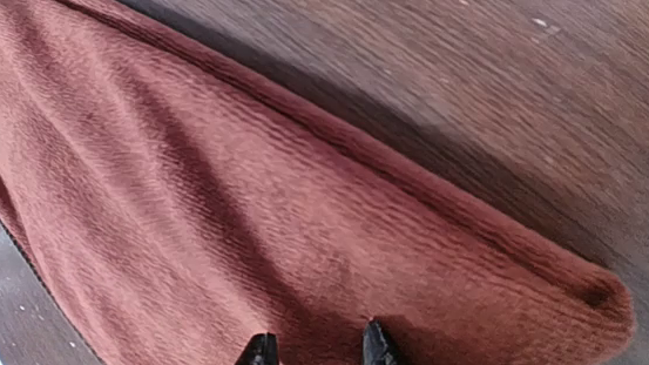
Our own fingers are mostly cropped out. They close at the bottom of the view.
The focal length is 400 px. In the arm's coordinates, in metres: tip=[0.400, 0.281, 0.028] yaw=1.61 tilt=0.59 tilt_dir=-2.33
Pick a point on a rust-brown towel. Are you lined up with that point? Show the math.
Rust-brown towel: pixel (193, 210)
Spot straight below the gripper: (326, 346)
Error right in the picture ~ -0.038 m
Error up in the picture ~ 0.035 m
Picture right, in the arm's axes = (cos(yaw), sin(yaw)) = (cos(1.61), sin(1.61)) = (-0.039, 0.999)
Picture up, in the arm's axes = (-sin(yaw), cos(yaw)) = (-0.999, -0.039)
Move = error right * picture right + error up * picture up = -0.038 * (-0.039, 0.999) + 0.035 * (-0.999, -0.039) = (-0.033, -0.039) m
New position = tip + move = (0.400, 0.281) + (-0.033, -0.039) = (0.367, 0.242) m
Distance to move = sqrt((-0.033)**2 + (-0.039)**2) = 0.051 m
Lined up (within 0.02 m)? 0.051 >= 0.02, so no
